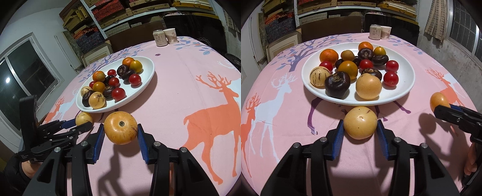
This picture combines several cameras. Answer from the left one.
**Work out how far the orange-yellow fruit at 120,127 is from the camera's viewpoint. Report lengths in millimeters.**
About 105 millimeters.

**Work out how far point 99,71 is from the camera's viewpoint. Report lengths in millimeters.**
About 313 millimeters.

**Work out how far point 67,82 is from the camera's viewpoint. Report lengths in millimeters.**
About 1367 millimeters.

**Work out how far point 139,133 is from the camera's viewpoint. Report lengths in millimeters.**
About 104 millimeters.

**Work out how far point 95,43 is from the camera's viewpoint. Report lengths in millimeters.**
About 1366 millimeters.

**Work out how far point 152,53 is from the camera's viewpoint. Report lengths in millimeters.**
About 365 millimeters.

